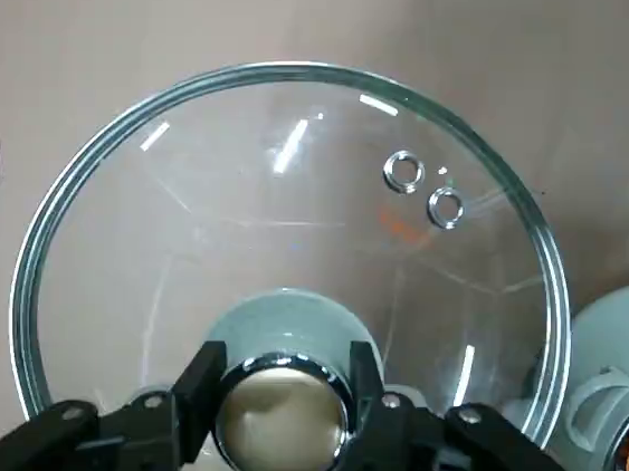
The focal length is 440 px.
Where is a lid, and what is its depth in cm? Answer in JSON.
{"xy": [260, 178], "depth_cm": 20.0}
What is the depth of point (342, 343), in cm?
14.0
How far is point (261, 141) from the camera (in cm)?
18.5
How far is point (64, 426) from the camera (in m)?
0.095
